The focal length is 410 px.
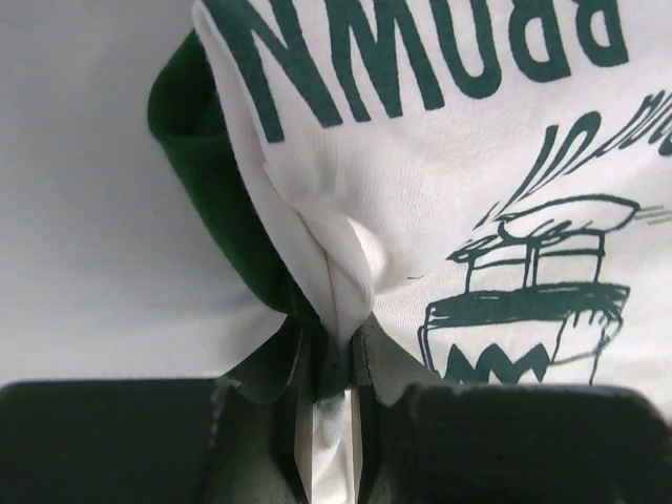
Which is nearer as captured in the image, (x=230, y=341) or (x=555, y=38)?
(x=555, y=38)

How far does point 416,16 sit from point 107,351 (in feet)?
0.493

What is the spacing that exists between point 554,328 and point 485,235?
6.1 cm

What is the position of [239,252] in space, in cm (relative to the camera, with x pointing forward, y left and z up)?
(13.7, 3.2, 0.2)

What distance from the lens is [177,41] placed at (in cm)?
10.5

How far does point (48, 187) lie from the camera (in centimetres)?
11.5

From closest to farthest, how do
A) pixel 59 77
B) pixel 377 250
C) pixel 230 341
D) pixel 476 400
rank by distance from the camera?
pixel 476 400 < pixel 59 77 < pixel 377 250 < pixel 230 341

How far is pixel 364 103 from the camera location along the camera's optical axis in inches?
4.43

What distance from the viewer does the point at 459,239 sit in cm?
14.5

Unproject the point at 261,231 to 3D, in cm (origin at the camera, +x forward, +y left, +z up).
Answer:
(13.1, 2.3, 0.9)

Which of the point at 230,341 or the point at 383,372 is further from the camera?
the point at 230,341

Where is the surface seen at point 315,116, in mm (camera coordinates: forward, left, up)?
(110, 5, 38)

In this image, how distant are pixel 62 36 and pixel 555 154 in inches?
5.68

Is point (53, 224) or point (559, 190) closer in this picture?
point (53, 224)

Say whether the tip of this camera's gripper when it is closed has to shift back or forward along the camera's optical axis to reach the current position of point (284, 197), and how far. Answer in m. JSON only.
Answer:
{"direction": "back", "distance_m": 0.033}

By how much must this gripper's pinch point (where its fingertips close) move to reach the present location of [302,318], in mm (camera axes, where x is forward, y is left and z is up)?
(-31, 8, 0)

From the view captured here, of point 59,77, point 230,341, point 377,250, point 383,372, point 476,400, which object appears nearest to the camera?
point 476,400

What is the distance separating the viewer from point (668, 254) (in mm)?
169

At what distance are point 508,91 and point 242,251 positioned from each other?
9.6 centimetres

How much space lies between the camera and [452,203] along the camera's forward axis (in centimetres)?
13.0

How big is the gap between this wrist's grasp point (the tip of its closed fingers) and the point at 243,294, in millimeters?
33

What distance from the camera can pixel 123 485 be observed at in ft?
0.096

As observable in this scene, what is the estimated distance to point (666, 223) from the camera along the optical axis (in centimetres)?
16.3

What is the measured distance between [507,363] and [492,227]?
67 millimetres

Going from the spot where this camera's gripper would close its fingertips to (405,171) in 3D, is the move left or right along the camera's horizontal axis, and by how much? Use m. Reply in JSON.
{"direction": "right", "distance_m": 0.022}

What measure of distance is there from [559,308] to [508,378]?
0.038m

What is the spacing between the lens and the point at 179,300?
0.486 feet
